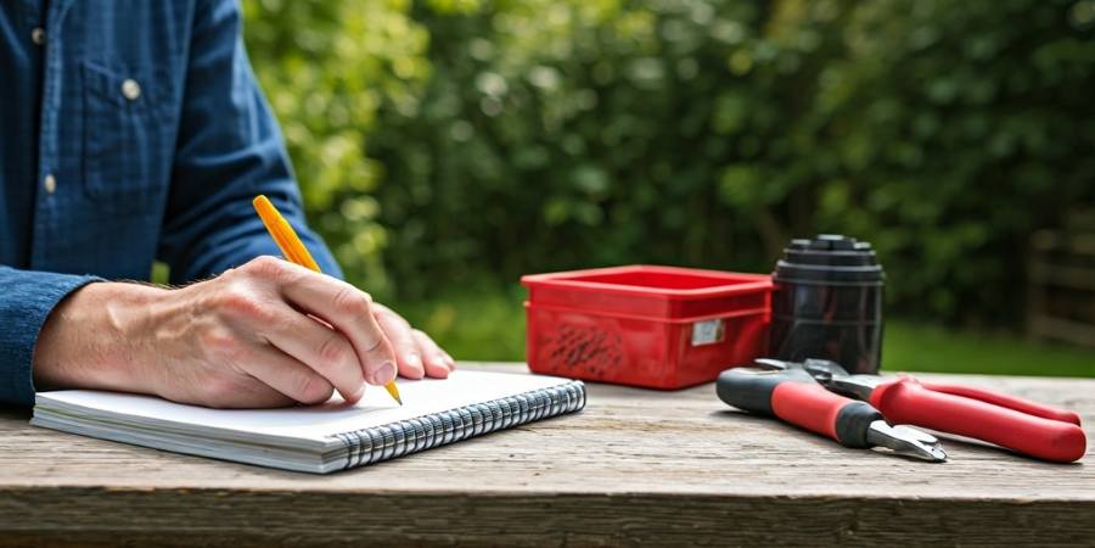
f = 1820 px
Q: distance camera the spiral notebook
Answer in cm.
A: About 81.6 cm.
Q: For this image, determine the depth of the white paper page at (323, 414). Answer in cm.
A: Its depth is about 84.1 cm.
Q: What distance separates the white paper page at (323, 414) from the red plastic container at (645, 324)? Answer in cm.
A: approx 25.1 cm
Q: Along the viewing direction, how far away is the black plastic container at (829, 303)? Answer in cm.
A: Depth: 104.6 cm.
